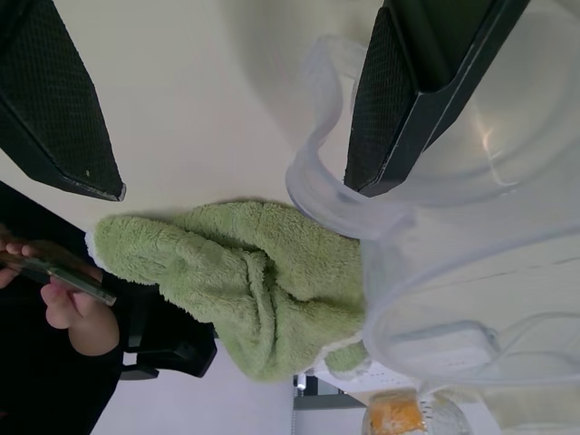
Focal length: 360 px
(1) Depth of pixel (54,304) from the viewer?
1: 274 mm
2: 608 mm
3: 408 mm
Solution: 3
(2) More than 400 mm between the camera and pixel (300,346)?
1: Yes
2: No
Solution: 2
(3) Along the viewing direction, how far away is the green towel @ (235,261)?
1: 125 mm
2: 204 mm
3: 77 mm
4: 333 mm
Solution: 2
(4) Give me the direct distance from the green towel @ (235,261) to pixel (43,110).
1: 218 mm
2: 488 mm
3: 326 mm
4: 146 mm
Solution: 4
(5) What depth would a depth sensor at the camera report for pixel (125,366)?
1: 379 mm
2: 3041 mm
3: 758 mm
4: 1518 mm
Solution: 3
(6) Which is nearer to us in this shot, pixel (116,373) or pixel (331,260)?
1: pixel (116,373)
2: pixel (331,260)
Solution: 2
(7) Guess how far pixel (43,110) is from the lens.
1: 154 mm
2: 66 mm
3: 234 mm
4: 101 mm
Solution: 2
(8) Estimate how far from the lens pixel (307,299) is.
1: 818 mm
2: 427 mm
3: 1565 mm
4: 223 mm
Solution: 4
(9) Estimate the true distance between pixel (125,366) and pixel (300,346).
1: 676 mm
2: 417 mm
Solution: 1
